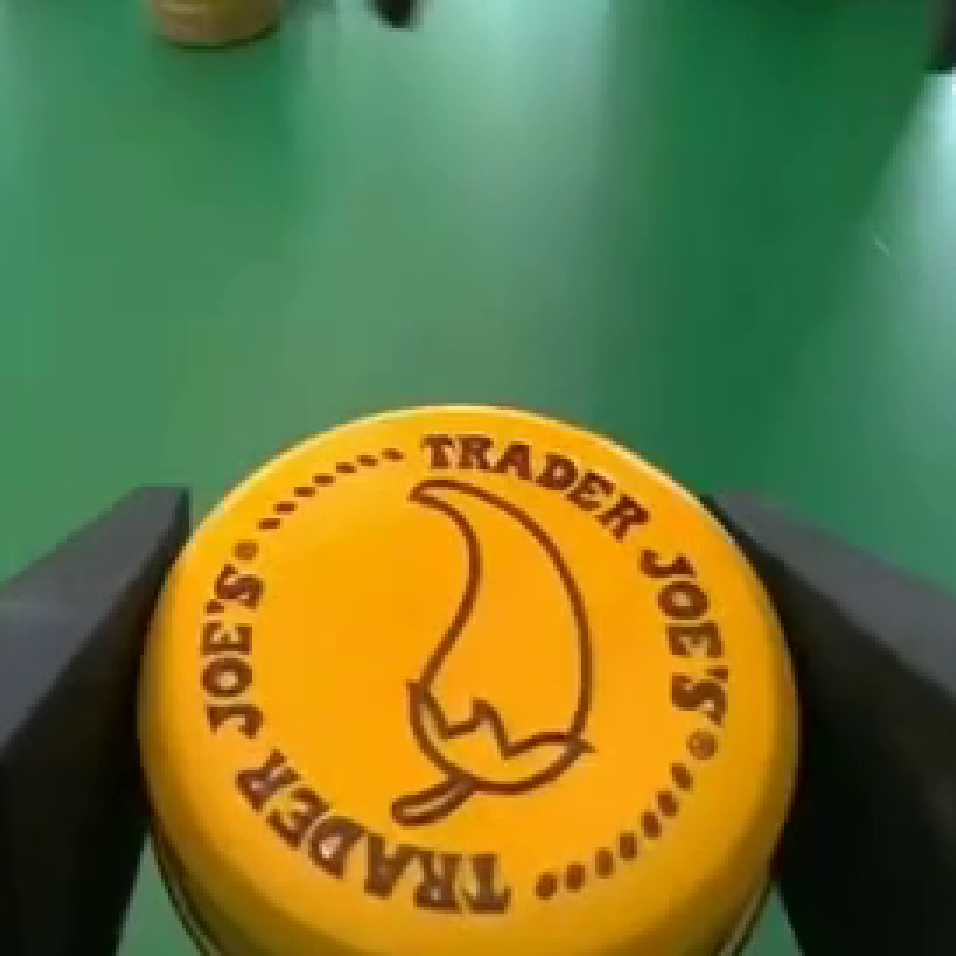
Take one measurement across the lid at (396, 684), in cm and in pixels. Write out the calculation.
Actual span ≈ 4.4 cm
Opposite edges: (141, 684), (789, 684)
Span in the image = 789 − 141 = 648 px
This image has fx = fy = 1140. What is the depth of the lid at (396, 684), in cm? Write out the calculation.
Distance from the camera = focal length × actual span / span in the image = 1140 × 4.4 / 648 = 7.7 cm
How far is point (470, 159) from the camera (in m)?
0.307
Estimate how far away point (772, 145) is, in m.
0.300
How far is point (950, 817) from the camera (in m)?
0.067
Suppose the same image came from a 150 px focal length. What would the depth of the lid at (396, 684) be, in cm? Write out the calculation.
Distance from the camera = focal length × actual span / span in the image = 150 × 4.4 / 648 = 1.0 cm
